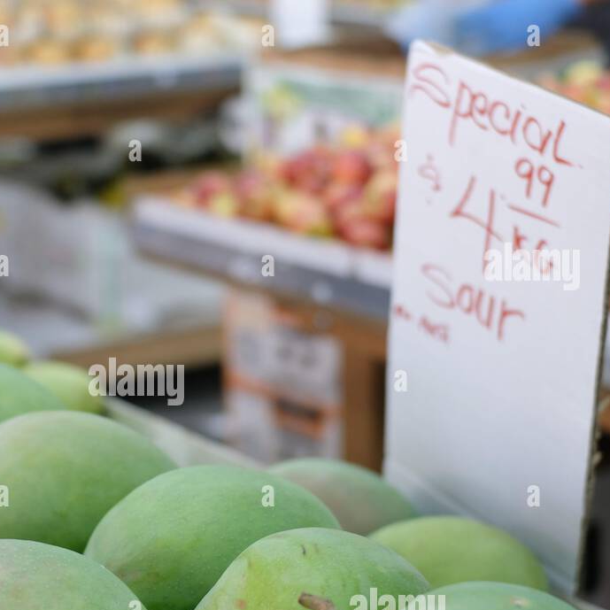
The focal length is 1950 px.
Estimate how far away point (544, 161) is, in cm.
85.6
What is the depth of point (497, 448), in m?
0.912
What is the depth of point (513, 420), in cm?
89.7
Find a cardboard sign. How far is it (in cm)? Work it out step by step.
Location: (500, 299)
Edge pixels: (491, 69), (555, 585)
Size in pixels = sqrt((555 - 491)**2 + (585 - 69)**2) = 520 px
Real size ~ 23.9 cm
Depth = focal length * real size / size in pixels = 1950 * 23.9 / 520 = 89.6 cm
